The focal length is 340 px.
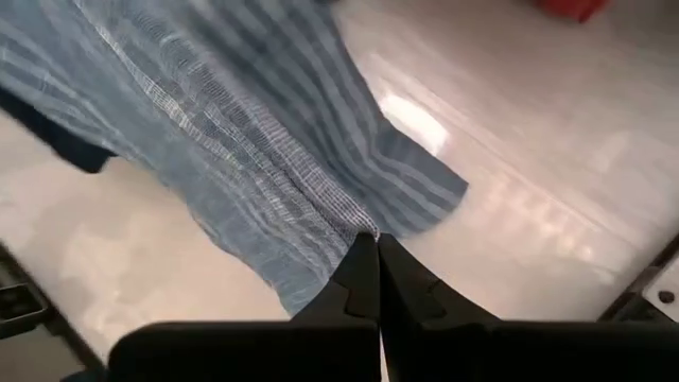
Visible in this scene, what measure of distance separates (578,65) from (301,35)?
0.791 ft

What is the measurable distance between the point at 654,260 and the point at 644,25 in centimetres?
19.4

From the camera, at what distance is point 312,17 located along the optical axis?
1.001 ft

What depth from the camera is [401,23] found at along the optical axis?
0.323m

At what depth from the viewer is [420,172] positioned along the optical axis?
0.307 metres

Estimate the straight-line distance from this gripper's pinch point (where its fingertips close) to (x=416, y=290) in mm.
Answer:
41

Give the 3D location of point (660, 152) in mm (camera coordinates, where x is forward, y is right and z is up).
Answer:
(275, 259, 32)

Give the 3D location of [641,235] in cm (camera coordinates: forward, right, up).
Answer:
(27.3, 24.2, -3.5)

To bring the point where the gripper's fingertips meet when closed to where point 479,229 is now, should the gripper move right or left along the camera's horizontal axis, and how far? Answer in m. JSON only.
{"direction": "right", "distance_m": 0.110}

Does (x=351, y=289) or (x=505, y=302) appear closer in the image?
(x=351, y=289)

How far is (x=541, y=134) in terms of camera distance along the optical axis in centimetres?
29.4

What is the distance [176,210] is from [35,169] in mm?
196

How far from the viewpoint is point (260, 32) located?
0.284 metres

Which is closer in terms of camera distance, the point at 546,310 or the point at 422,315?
the point at 422,315

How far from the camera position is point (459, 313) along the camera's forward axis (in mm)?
60

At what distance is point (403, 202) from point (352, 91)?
0.111 meters

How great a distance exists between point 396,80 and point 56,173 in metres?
0.398

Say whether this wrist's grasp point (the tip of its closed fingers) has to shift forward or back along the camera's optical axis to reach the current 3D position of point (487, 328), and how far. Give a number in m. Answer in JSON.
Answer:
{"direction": "back", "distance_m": 0.070}

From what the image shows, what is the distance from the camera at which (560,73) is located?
11.57 inches

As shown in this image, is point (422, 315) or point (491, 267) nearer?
point (422, 315)

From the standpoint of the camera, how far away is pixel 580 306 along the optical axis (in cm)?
27.9

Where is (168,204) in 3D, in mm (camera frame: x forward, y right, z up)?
(361, -185, -13)

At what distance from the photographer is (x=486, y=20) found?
0.308m

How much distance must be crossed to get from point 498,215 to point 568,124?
0.098 metres

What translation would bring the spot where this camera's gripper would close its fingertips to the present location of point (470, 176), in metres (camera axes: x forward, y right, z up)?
(0.195, 0.104, 0.032)
